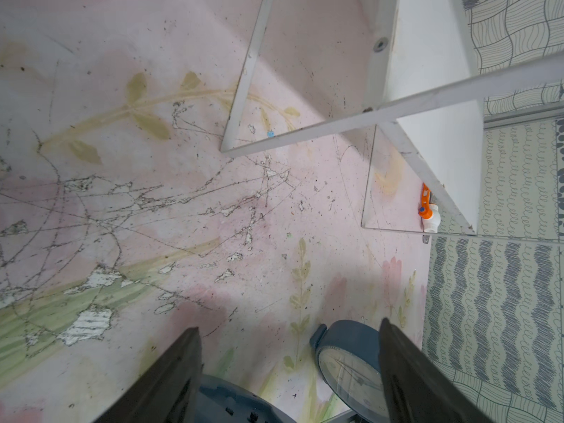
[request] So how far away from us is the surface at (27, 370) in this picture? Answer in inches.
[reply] 6.0 in
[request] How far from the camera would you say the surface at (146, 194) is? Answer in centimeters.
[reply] 19.2 cm
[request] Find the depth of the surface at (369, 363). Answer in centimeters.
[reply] 25.5 cm
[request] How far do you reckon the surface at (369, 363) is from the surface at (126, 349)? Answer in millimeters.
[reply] 229 mm
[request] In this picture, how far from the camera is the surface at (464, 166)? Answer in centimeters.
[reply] 24.4 cm
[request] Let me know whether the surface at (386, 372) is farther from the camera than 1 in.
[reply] yes
